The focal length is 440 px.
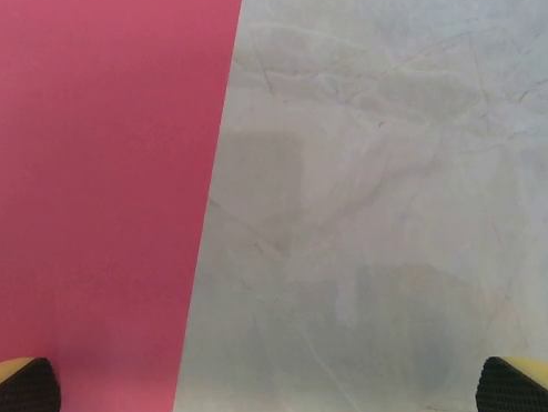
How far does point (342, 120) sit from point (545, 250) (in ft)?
0.183

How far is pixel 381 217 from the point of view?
9.6 centimetres

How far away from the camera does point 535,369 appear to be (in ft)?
0.264

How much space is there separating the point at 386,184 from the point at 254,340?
0.147 ft

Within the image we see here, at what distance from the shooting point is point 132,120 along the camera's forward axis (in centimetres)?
9.0

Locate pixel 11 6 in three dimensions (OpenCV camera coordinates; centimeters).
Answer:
(-5.3, -4.0, 8.6)

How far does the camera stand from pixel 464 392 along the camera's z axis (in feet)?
0.332

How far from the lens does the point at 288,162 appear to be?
0.307 ft

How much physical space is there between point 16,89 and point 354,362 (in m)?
0.093

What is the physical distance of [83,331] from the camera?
0.092 m

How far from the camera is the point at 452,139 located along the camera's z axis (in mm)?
97

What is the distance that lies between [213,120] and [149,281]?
0.121 feet

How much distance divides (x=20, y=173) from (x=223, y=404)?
0.217 feet

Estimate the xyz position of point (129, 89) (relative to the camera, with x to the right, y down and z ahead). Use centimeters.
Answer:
(-3.0, -2.4, 8.9)

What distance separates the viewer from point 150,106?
0.295 ft

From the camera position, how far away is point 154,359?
0.307ft

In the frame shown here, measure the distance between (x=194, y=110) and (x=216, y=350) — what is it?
52 millimetres

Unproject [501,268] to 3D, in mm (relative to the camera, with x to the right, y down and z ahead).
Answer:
(52, 14, 100)
